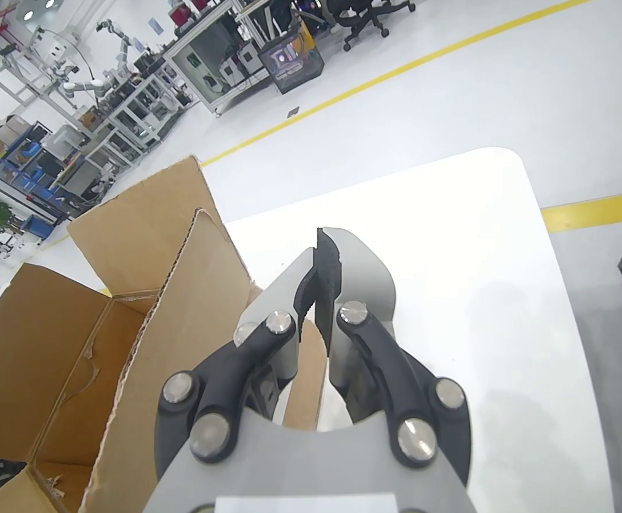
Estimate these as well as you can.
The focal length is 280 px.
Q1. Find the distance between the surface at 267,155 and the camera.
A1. 214 centimetres

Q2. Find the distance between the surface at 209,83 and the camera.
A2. 314 centimetres

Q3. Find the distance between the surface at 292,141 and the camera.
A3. 204 centimetres

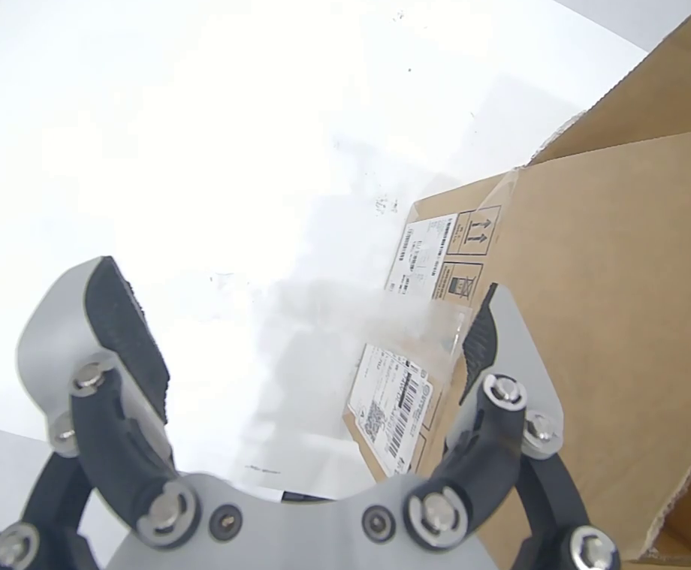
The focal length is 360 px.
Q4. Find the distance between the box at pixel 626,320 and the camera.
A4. 14 centimetres

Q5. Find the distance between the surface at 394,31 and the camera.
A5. 35 centimetres

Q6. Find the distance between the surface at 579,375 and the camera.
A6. 15 centimetres

